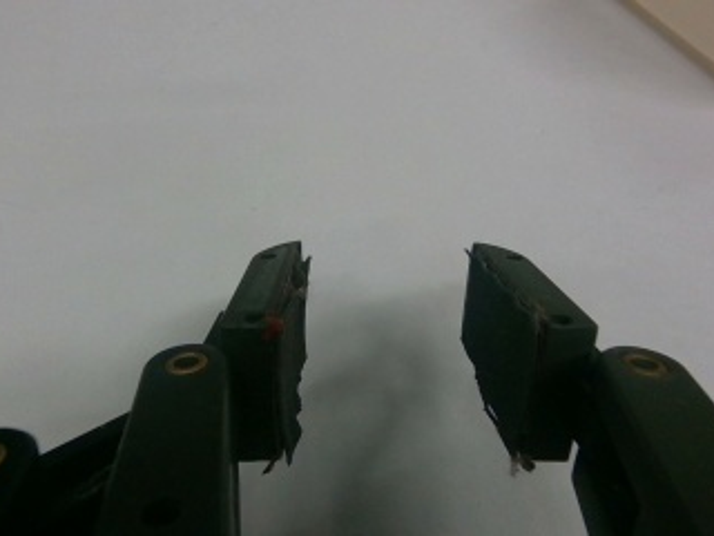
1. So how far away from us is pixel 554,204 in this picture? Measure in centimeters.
15.9 centimeters
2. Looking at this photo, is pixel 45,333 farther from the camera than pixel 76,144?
No
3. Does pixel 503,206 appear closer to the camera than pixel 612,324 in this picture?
No
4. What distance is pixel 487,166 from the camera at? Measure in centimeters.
16.8 centimeters
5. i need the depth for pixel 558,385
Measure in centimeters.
7.5 centimeters
